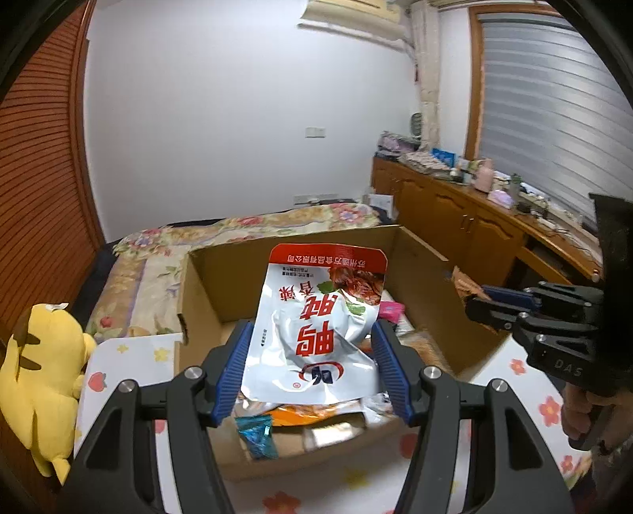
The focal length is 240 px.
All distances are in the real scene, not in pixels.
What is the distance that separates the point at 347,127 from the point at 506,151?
53.21 inches

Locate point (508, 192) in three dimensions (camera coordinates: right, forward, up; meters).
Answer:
(1.307, 1.197, 0.470)

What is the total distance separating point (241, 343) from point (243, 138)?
191.2 centimetres

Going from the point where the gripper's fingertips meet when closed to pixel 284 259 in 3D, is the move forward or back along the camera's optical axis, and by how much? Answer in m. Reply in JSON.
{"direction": "forward", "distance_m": 0.025}

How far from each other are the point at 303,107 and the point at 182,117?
95.3cm

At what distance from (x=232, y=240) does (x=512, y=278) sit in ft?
5.193

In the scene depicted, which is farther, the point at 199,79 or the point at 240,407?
the point at 199,79

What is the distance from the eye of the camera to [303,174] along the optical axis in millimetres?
2006

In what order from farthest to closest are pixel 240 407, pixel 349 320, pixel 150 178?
pixel 150 178 → pixel 240 407 → pixel 349 320

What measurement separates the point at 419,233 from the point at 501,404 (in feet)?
6.177

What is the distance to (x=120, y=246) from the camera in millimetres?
875

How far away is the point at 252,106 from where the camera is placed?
1.529 m

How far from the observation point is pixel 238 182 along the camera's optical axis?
1838mm

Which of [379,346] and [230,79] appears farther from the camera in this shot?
[230,79]

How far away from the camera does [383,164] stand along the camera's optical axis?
198.6 cm

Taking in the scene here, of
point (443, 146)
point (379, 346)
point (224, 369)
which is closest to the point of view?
point (224, 369)

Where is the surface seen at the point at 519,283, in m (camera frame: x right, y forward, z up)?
(1.358, 1.177, -0.137)

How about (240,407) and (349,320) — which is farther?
(240,407)

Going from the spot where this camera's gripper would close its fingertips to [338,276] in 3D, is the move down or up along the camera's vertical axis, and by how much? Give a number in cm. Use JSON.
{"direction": "up", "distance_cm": 2.6}

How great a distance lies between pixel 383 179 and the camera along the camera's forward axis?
80.66 inches

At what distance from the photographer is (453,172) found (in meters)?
1.508

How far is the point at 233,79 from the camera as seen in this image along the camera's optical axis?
1348 mm

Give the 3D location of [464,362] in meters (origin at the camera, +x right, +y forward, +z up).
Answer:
(0.197, 0.256, -0.131)

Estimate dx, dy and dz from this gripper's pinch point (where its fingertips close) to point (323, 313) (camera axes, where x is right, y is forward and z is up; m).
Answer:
(0.005, 0.003, 0.006)

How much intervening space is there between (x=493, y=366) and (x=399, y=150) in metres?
1.970

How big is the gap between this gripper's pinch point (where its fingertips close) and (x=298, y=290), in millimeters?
25

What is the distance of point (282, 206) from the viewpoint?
6.925ft
